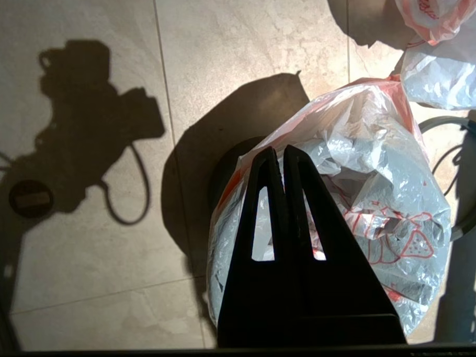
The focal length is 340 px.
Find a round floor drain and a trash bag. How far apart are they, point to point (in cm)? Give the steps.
Round floor drain: at (30, 195), depth ≈ 52.8 cm
Trash bag: at (353, 128), depth ≈ 26.8 cm
Offset across the image ≈ 43.2 cm
Depth offset = 52.8 − 26.8 = 26.0 cm
Total distance = √(offset across the image² + depth offset²) = √(43.2² + 26.0²) = 50.4 cm
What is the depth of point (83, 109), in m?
0.519
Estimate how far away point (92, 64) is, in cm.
50.9
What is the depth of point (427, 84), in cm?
55.3
